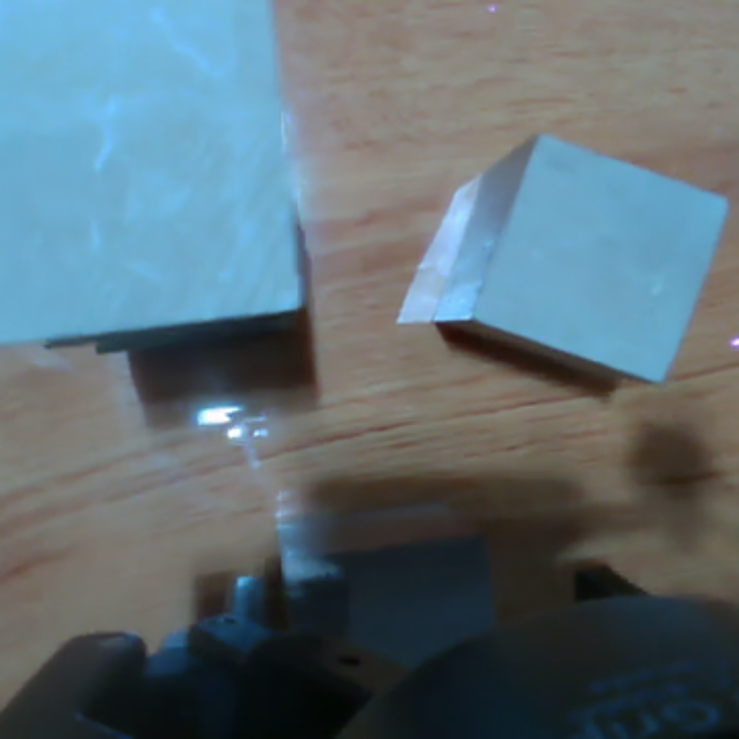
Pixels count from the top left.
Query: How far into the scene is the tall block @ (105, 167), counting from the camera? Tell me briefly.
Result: The depth of the tall block @ (105, 167) is 15.2 cm.
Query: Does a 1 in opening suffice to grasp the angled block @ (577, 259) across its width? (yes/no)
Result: no
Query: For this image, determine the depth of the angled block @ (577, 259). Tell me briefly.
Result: From the viewpoint of this photo, the angled block @ (577, 259) is 26.9 cm away.
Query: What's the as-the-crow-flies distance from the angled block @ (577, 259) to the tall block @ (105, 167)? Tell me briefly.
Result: The estimated distance from the tall block @ (105, 167) to the angled block @ (577, 259) is 16.6 cm.
